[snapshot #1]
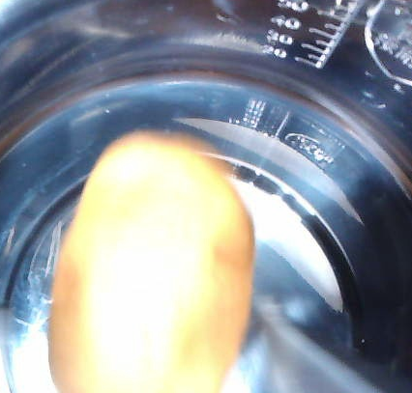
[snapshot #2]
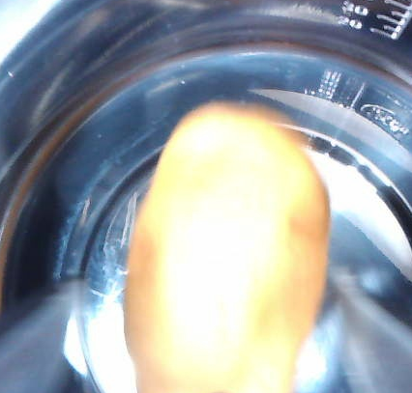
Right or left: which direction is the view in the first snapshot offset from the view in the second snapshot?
right

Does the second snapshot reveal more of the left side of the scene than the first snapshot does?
yes

